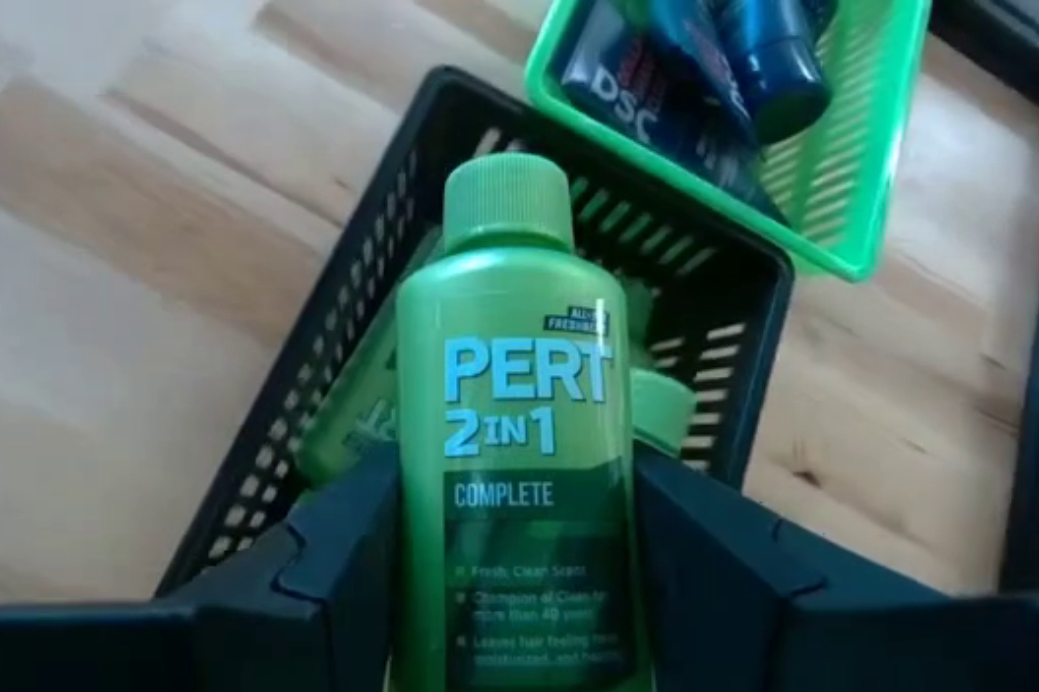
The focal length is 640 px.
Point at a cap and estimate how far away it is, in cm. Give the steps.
Location: (508, 197)
Endpoints: (442, 204), (568, 201)
Size in pixels = sqrt((568 - 442)**2 + (204 - 201)**2) = 126 px
Actual size ~ 2.0 cm
Distance = focal length * actual size / size in pixels = 640 * 2.0 / 126 = 10.2 cm
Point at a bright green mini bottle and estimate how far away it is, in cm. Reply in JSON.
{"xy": [508, 394], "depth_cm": 8.4}
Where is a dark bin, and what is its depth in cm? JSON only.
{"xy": [307, 374], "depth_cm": 14.2}
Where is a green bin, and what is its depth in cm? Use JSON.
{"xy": [839, 177], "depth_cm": 20.2}
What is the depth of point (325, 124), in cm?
20.6
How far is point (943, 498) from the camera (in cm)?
23.8
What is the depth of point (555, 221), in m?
0.100
